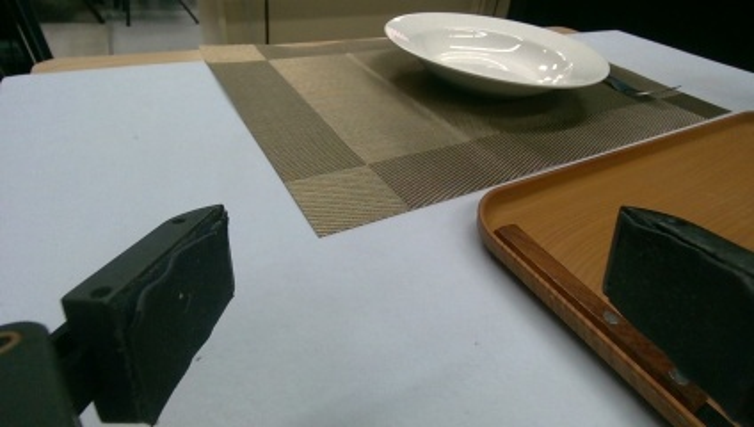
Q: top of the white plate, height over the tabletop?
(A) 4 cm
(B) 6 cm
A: A
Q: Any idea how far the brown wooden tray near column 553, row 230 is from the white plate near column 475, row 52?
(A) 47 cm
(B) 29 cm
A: B
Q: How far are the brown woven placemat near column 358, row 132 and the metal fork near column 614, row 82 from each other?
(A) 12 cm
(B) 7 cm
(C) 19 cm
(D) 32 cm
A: D
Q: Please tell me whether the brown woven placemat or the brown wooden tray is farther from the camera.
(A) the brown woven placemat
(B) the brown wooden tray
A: A
